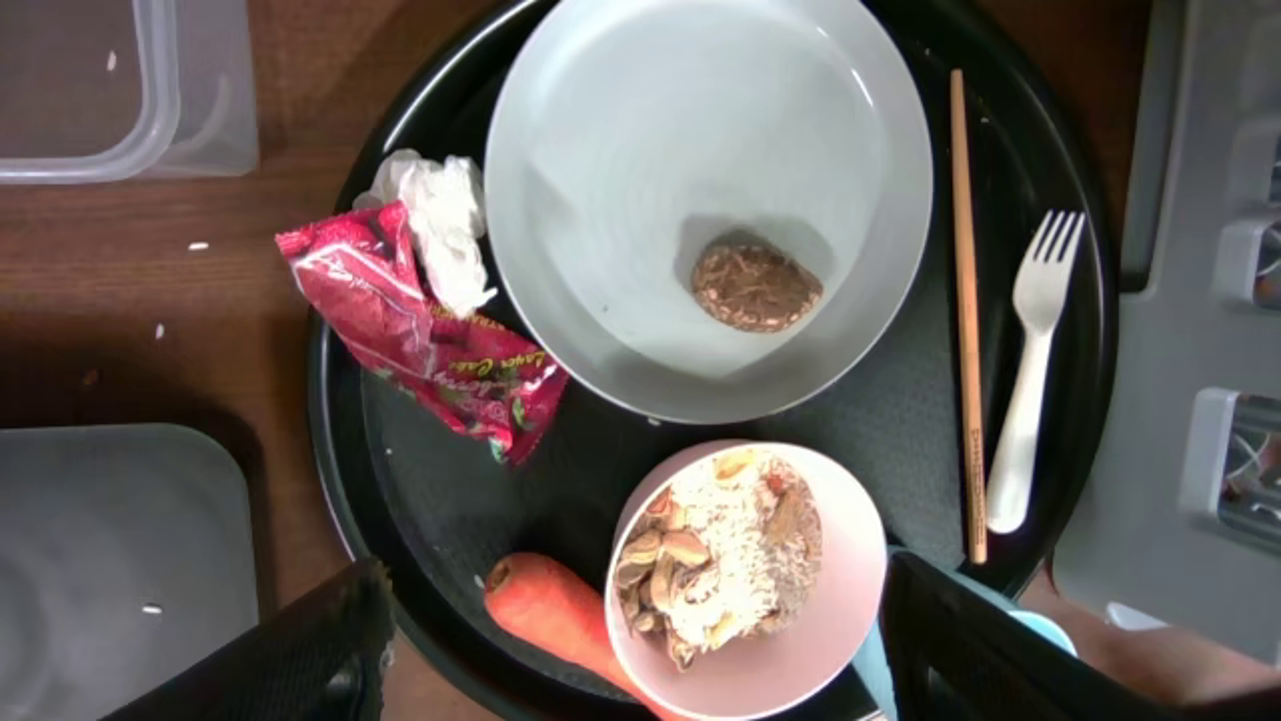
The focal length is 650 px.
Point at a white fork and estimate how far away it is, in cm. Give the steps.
Location: (1051, 251)
Endpoints: (994, 531), (1057, 213)
Size in the image = sqrt((1057 - 994)**2 + (531 - 213)**2) = 324 px
True size ~ 16.0 cm
Distance from the camera = focal length * true size / size in the image = 650 * 16.0 / 324 = 32.1 cm
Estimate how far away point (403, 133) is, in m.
0.234
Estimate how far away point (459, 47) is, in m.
0.233
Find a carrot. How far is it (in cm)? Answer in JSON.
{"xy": [545, 607], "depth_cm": 25.7}
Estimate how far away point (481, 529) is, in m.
0.281
